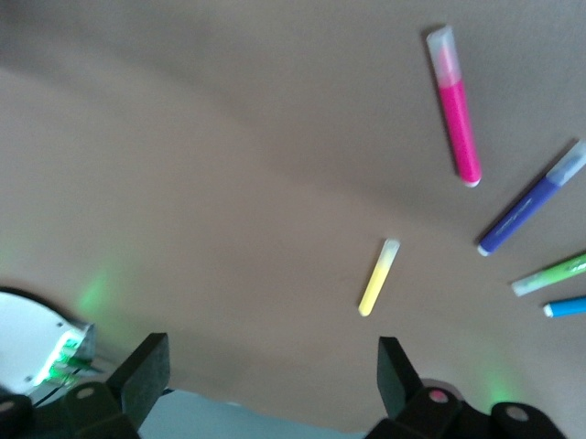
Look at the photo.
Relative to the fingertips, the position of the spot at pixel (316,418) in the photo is lower.
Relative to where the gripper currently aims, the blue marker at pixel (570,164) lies 9.1 inches right and 3.9 inches up.
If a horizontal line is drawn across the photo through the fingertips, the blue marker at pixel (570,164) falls above it.
